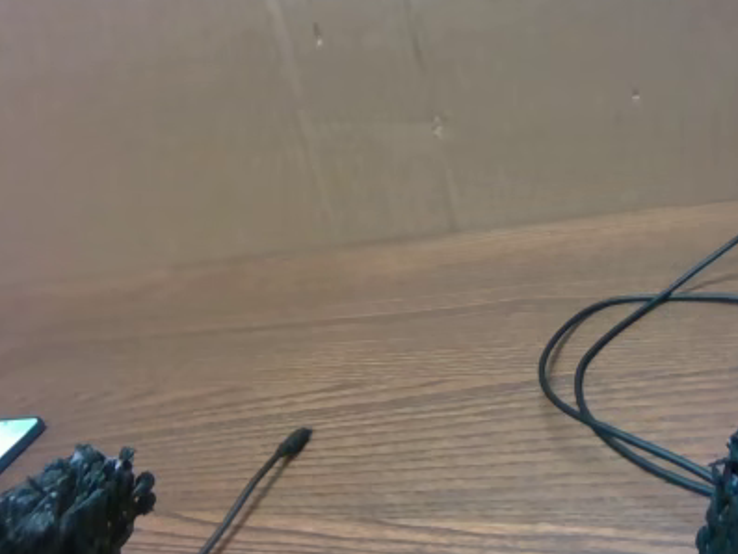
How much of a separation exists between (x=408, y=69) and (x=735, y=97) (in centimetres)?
30.4

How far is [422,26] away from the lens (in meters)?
0.569

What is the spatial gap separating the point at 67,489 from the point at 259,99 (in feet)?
2.041

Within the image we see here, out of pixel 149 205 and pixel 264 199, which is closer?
pixel 264 199

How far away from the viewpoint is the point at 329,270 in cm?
65.5

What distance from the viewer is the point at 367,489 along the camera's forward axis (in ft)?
1.167

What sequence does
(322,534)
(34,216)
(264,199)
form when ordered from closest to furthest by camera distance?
(322,534), (264,199), (34,216)

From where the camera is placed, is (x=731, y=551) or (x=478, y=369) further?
(x=478, y=369)

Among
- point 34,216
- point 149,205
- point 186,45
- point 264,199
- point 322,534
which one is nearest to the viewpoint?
point 322,534

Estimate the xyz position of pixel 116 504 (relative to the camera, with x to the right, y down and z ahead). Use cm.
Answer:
(-3.8, 3.4, 9.5)

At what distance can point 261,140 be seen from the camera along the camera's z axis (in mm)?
682

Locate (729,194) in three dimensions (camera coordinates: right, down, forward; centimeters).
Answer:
(34.5, -7.9, 54.3)

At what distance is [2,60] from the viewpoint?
0.744m

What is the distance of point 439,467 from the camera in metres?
0.355

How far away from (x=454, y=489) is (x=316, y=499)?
3.27 inches

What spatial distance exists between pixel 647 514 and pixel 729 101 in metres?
0.400

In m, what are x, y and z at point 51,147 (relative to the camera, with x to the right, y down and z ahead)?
(-0.392, -0.161, 0.782)

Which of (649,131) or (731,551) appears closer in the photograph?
(731,551)

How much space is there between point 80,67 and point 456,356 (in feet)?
1.834

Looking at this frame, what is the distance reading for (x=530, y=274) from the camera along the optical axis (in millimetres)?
525

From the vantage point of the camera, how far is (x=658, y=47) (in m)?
0.508

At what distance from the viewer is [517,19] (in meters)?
0.537

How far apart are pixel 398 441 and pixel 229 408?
0.153 meters
